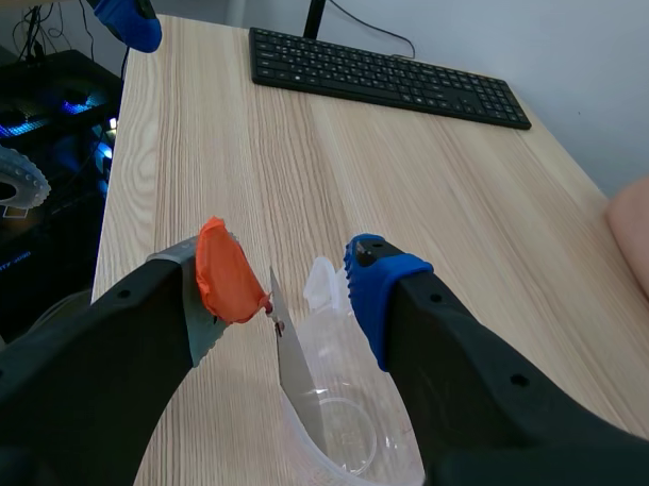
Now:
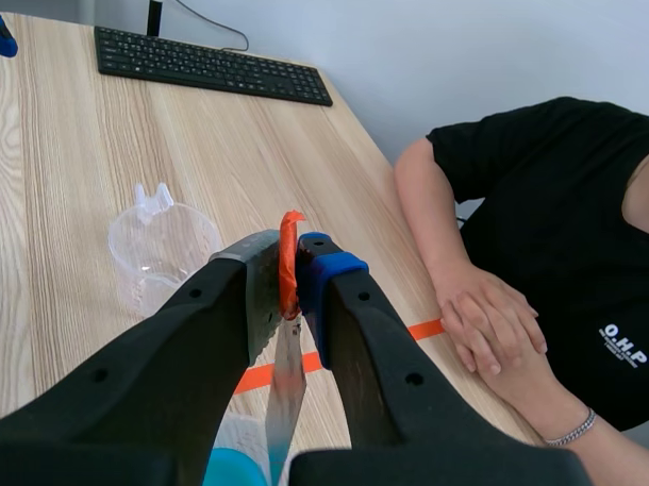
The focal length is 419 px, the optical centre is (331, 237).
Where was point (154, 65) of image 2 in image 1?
[317, 73]
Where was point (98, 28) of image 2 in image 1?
[254, 29]
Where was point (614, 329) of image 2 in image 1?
out of view
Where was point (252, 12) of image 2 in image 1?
[424, 12]
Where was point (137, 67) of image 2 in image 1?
[297, 76]
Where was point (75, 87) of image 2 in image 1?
[224, 100]
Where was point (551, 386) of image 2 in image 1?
out of view
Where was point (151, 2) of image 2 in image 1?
[313, 0]
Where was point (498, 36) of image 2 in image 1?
out of view
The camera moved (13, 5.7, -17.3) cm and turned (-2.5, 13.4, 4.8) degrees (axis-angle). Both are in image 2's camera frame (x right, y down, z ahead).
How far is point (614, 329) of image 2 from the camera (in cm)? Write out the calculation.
Same point in image 1: out of view, so can't triangulate
Estimated depth ~ 51.8 cm
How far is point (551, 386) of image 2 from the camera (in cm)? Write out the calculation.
Same point in image 1: out of view, so can't triangulate
Estimated depth ~ 48.4 cm
